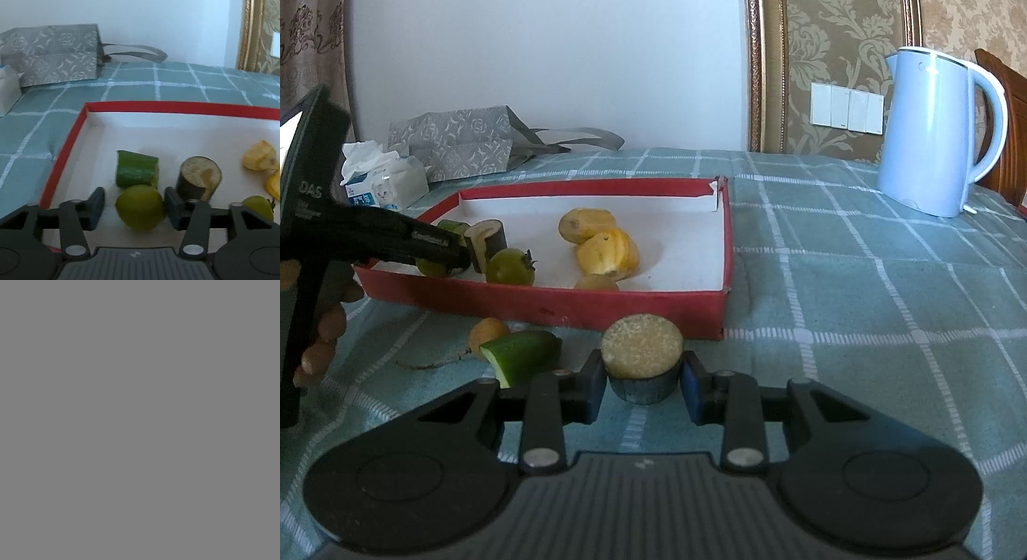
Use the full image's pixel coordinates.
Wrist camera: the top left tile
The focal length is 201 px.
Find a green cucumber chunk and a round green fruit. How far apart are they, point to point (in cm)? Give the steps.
Green cucumber chunk: pixel (137, 170), depth ≈ 15.8 cm
Round green fruit: pixel (140, 207), depth ≈ 12.7 cm
Difference across the image ≈ 2.1 cm
Depth difference = 15.8 − 12.7 = 3.1 cm
Distance = √(difference across the image² + depth difference²) = √(2.1² + 3.1²) = 3.7 cm
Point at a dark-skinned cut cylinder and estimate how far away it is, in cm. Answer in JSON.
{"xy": [200, 177], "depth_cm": 14.9}
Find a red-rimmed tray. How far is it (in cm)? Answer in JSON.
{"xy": [62, 158], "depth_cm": 17.9}
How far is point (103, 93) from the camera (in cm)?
35.0
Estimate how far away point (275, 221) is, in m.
0.15
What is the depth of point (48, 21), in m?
0.57
